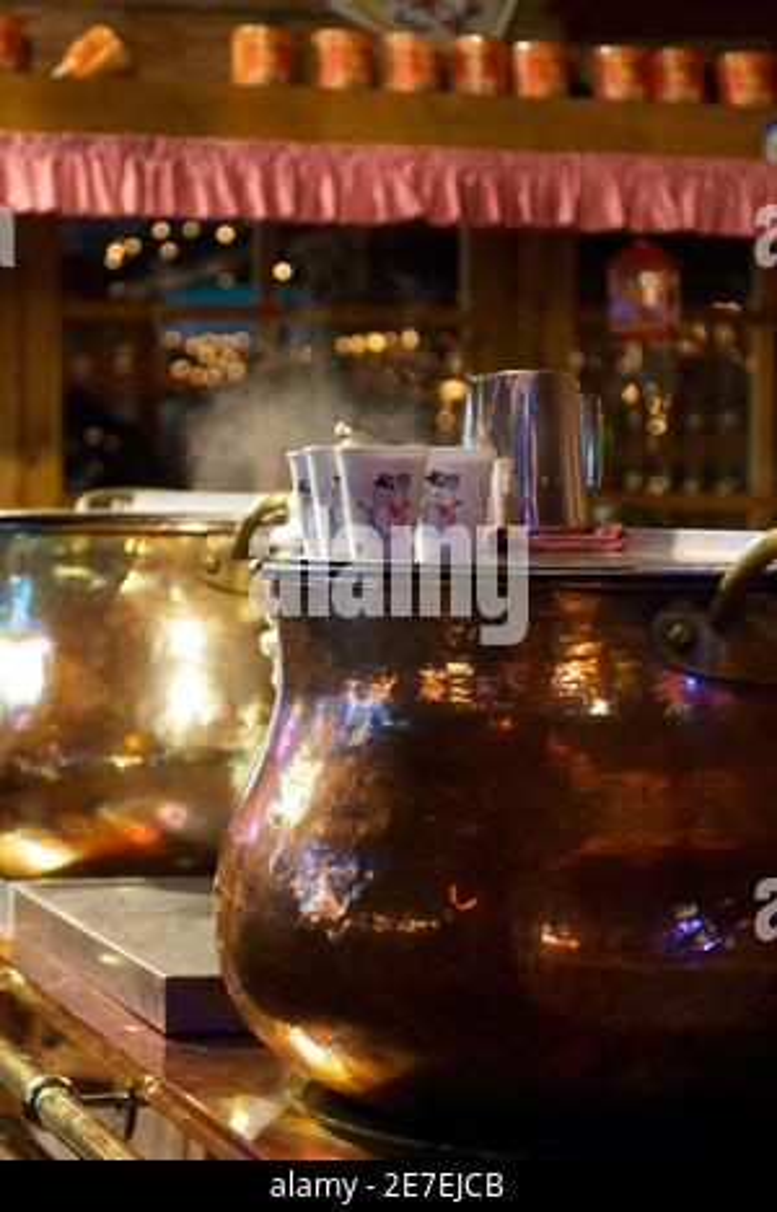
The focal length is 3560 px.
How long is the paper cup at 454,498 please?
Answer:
about 0.09 m
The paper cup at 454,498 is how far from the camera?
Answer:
about 2.86 m
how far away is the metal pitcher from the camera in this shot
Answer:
about 2.98 m
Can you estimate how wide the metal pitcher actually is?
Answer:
about 0.11 m
